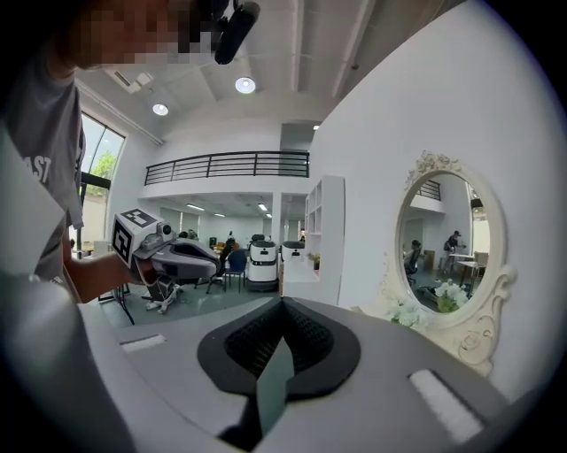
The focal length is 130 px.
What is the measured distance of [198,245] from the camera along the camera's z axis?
0.243 metres

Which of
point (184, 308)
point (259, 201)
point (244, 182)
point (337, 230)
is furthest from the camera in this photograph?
point (259, 201)

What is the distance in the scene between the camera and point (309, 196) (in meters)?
2.103

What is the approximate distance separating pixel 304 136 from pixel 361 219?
202.46 inches

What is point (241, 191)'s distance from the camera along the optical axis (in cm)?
366.8

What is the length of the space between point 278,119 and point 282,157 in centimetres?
160.4

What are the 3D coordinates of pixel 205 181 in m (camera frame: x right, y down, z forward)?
(-2.430, -1.478, 3.721)

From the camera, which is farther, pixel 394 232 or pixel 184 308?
pixel 184 308

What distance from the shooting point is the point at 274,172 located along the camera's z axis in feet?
12.614

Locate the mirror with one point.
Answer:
(446, 234)

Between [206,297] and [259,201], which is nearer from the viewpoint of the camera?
[206,297]

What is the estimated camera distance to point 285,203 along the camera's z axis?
475.1 centimetres

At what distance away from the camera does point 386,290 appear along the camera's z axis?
0.617m

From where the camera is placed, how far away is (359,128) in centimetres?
96.3

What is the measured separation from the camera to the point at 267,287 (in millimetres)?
2687

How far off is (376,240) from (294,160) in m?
3.832

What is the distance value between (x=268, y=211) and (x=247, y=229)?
2238mm

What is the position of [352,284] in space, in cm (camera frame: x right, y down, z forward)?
(62.2, 50.5, 108.5)
